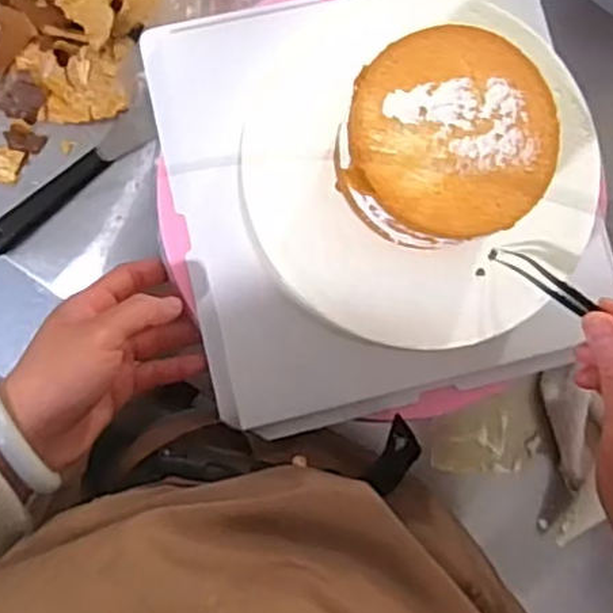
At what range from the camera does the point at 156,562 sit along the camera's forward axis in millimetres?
332

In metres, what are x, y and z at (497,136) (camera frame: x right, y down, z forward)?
(0.088, -0.079, 0.358)

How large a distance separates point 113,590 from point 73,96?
1.340 ft

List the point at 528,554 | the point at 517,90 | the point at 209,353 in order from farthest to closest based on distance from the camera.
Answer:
1. the point at 528,554
2. the point at 209,353
3. the point at 517,90

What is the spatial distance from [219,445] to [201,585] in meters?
0.164

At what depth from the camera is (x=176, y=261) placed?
1.660ft

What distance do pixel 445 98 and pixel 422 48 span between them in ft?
0.085

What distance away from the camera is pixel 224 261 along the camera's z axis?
49.8cm

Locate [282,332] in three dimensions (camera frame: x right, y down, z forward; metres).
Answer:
(-0.015, 0.014, 0.503)

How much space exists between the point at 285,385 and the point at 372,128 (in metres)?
0.202

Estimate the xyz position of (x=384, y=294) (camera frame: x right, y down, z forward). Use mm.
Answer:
(41, -8, 428)

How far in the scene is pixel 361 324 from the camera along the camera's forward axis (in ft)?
1.408

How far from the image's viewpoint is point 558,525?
0.646 metres

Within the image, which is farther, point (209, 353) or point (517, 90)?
point (209, 353)

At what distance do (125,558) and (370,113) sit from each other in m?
0.211

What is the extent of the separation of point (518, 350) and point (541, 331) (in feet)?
0.060

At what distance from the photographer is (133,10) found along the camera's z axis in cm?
57.7

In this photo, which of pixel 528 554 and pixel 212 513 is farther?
pixel 528 554

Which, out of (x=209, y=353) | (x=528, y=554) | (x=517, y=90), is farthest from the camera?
(x=528, y=554)

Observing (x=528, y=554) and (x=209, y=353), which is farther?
(x=528, y=554)

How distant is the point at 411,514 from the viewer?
19.70 inches

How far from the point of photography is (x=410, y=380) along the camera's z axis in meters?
0.511

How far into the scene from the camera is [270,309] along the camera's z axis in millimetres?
503
